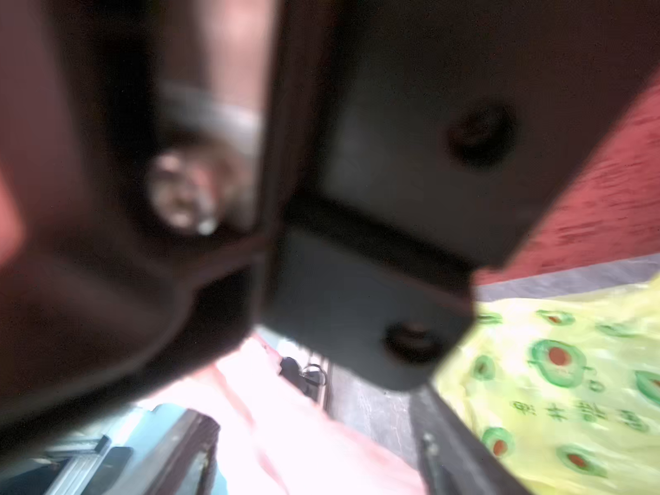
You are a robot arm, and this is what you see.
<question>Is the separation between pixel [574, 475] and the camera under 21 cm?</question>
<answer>no</answer>
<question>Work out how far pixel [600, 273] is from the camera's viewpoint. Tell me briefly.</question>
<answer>I'd estimate 54.8 cm.</answer>
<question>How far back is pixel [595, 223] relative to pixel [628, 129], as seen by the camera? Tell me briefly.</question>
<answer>Pixel [595, 223] sits 8.6 cm further back.</answer>
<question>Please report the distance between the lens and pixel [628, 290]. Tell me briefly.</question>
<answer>The camera is 45.7 cm from pixel [628, 290].</answer>
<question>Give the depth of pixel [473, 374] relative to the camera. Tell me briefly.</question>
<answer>It's about 45.4 cm away.</answer>
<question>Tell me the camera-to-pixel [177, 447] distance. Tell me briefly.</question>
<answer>Approximately 6.5 cm.</answer>
